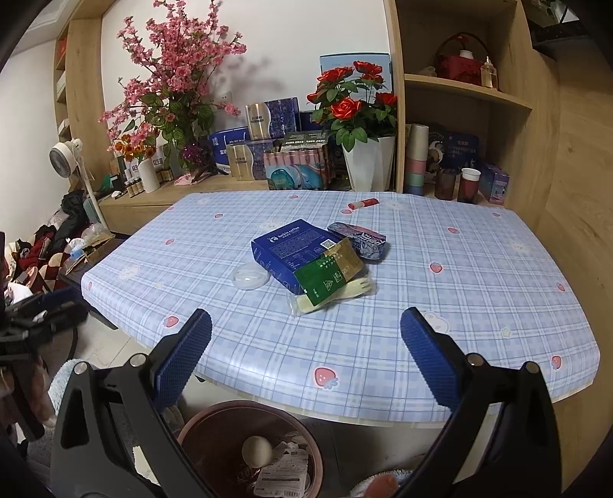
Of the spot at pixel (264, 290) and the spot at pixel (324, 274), the spot at pixel (324, 274) is higher.
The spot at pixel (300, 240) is 0.040 m above the tabletop.
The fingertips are 0.166 m off the tabletop.
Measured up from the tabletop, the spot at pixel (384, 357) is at 0.000 m.
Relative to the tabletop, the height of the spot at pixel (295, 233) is 0.041 m.
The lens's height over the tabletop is 0.268 m.
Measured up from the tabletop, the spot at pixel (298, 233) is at 0.041 m.
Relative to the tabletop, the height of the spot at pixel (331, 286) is 0.034 m.
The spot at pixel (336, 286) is 0.030 m above the tabletop.
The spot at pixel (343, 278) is 0.032 m above the tabletop.
